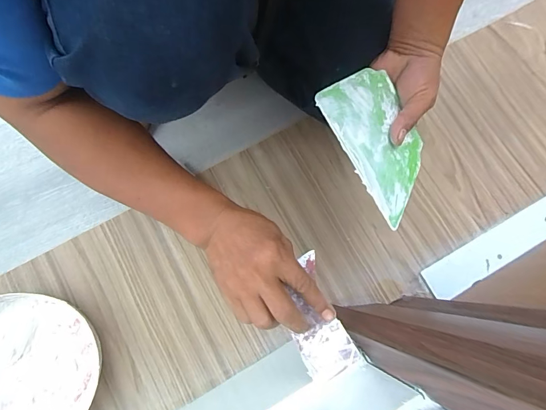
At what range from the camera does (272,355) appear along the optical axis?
53.5cm

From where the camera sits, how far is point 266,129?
0.606 m

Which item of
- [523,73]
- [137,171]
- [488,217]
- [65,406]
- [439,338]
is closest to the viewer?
[439,338]

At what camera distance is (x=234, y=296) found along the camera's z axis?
1.119ft

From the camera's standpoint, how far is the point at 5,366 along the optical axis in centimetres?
46.4

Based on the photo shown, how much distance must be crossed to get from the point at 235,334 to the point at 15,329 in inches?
12.64

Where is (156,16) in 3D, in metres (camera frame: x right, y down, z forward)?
(-0.069, -0.110, 0.198)

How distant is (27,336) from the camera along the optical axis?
47.7cm

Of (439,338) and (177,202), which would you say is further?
(177,202)

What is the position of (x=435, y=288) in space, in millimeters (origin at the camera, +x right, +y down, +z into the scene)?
(241, 127, 586)

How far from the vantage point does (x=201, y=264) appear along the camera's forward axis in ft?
1.789

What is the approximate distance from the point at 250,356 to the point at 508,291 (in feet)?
1.240

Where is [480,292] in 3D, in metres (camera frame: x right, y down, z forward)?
(0.307, 0.131, 0.591)

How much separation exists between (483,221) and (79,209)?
0.654m

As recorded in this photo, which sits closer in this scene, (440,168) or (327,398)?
(327,398)

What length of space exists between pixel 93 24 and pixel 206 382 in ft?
1.591

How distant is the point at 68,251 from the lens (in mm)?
516

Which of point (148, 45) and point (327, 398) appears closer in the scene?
point (148, 45)

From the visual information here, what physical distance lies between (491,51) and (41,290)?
2.847 ft

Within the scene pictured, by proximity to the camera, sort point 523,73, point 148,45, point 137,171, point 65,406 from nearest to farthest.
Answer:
1. point 148,45
2. point 137,171
3. point 65,406
4. point 523,73

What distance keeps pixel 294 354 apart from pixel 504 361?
0.357 m

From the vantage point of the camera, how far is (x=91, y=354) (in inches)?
19.38

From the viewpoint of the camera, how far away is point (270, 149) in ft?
1.968
